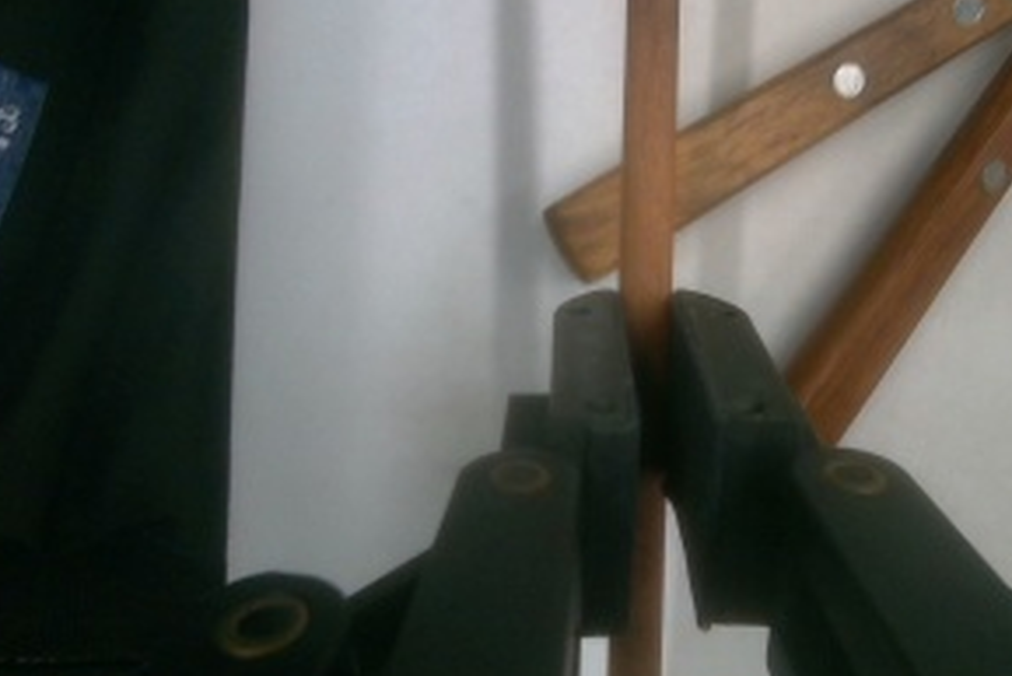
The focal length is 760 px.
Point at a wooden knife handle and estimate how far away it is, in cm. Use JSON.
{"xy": [842, 362], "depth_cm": 14.0}
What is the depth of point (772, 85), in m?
0.138
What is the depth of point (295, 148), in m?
0.139
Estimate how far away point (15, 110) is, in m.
0.157
